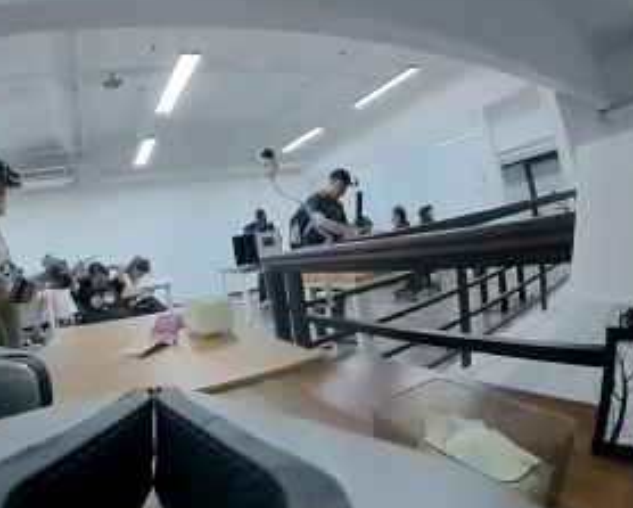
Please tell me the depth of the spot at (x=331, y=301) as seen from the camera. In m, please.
1.558 m.
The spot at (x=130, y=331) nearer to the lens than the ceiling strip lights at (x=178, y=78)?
Yes.
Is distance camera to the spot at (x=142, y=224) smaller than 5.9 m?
Yes.
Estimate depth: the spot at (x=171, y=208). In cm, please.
470.1 cm.
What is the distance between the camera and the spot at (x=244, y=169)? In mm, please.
5313 mm.
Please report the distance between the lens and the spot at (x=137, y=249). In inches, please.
175.2 in.
